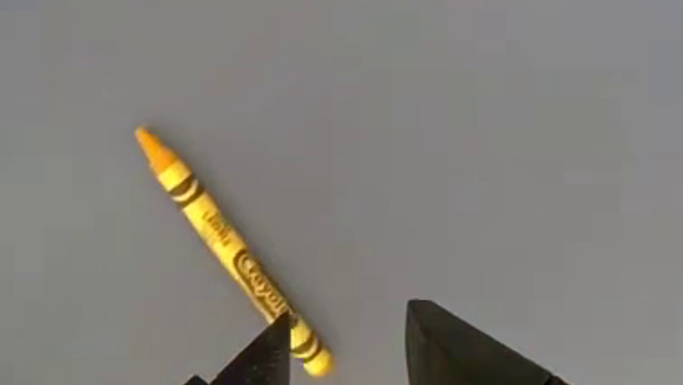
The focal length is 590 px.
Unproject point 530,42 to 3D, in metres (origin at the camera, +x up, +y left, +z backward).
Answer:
(0.042, -0.053, -0.175)

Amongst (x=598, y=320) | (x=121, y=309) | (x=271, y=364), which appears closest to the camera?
(x=271, y=364)

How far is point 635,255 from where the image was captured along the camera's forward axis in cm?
19.7

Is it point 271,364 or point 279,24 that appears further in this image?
point 279,24

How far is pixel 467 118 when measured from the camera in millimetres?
179

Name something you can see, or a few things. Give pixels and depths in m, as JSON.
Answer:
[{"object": "single yellow crayon", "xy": [230, 250], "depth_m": 0.174}]

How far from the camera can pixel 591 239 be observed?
19.3cm

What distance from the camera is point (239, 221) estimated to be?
178mm

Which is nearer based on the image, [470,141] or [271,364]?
[271,364]

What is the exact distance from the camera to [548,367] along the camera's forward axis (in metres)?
0.204

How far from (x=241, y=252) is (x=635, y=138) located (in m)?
0.124

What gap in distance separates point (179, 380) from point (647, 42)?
6.96 inches

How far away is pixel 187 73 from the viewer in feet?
0.544

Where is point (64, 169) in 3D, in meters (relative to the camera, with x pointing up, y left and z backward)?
(0.007, 0.083, -0.168)

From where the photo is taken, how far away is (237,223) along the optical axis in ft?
0.585

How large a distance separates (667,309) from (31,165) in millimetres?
209

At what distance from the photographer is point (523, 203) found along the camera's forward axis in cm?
18.8

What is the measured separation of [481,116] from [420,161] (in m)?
0.022
